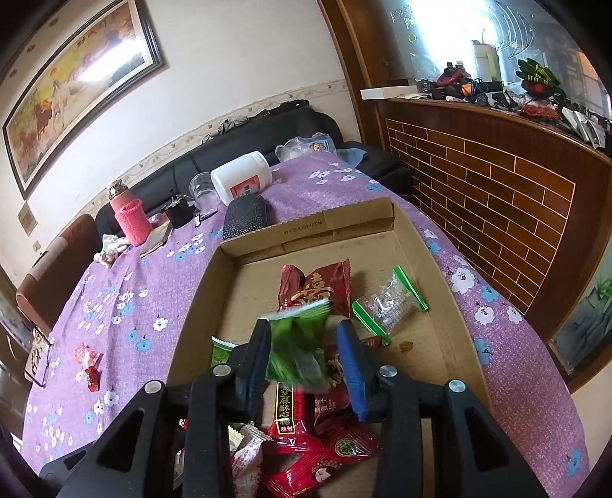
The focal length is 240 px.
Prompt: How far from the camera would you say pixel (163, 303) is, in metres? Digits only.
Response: 0.288

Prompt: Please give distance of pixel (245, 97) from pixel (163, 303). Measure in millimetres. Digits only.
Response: 1569

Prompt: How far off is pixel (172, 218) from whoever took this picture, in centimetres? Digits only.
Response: 48.8

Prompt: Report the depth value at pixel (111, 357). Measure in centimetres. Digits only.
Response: 23.0

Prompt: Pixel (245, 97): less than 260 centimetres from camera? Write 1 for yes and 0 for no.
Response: 1

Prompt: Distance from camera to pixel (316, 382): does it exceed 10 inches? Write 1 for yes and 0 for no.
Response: 0

